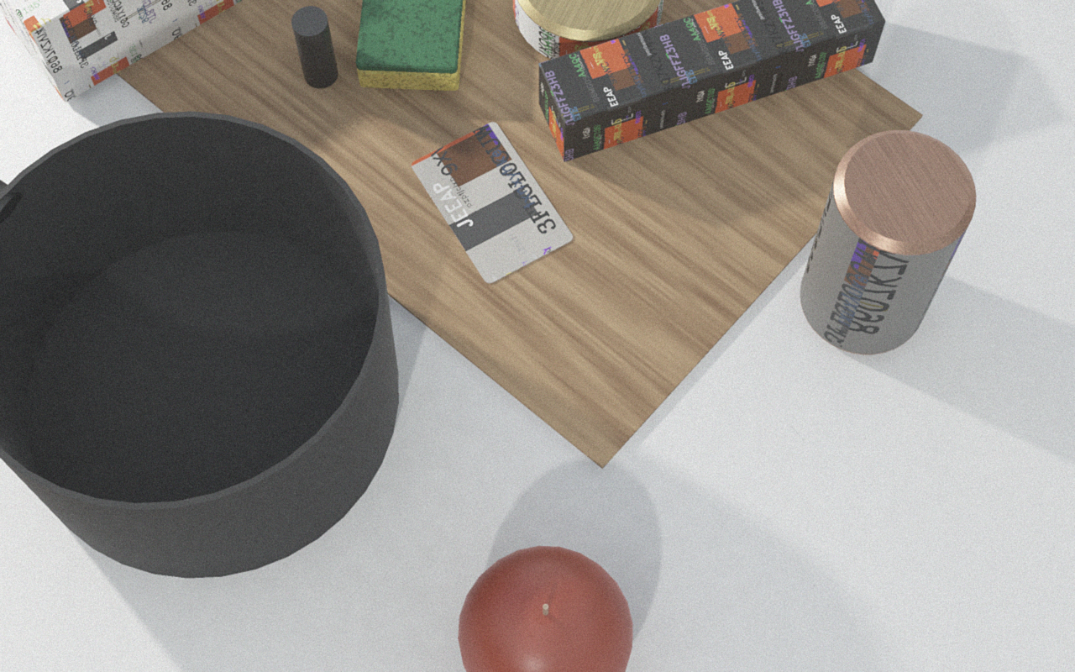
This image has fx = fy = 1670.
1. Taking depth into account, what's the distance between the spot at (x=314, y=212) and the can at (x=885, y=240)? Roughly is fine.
Roughly 284 millimeters
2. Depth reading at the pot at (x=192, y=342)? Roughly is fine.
Roughly 873 millimeters
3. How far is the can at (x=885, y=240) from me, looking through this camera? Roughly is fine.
Roughly 764 millimeters
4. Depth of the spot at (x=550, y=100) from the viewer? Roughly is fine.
Roughly 898 millimeters
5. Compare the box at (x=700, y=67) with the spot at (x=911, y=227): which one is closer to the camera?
The spot at (x=911, y=227)
